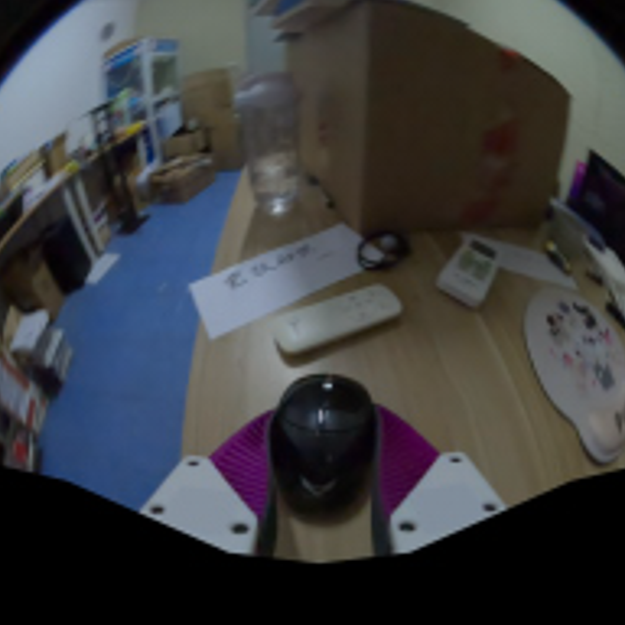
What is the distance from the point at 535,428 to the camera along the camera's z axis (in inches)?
6.84

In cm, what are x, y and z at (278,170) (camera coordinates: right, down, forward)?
(-4.9, -19.9, 36.4)

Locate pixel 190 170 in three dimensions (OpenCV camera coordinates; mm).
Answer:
(-1044, -1191, 2039)

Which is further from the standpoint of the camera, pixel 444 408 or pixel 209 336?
pixel 209 336

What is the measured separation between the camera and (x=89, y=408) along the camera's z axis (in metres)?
0.892

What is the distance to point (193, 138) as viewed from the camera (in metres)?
2.232

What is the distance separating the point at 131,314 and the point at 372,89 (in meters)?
1.484

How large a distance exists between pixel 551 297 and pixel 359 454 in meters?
0.341

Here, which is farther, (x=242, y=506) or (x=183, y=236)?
(x=183, y=236)

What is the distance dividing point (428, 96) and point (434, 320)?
0.245 m

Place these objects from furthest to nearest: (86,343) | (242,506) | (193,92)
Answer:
(193,92) → (86,343) → (242,506)

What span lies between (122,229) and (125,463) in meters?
1.908

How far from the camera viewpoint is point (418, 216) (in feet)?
1.135

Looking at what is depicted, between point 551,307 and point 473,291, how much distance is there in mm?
135

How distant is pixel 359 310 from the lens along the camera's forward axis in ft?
0.844

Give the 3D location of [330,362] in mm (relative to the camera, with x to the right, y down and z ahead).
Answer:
(15, 42, 237)

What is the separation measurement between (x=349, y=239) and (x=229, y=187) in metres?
2.306

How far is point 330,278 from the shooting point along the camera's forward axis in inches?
12.20

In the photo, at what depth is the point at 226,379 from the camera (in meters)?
0.228

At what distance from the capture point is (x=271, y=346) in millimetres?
251

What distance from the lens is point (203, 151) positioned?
2.431 m

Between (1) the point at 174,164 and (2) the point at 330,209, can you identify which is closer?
(2) the point at 330,209

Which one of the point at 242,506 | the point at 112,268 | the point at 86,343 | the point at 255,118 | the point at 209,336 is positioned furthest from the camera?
the point at 112,268
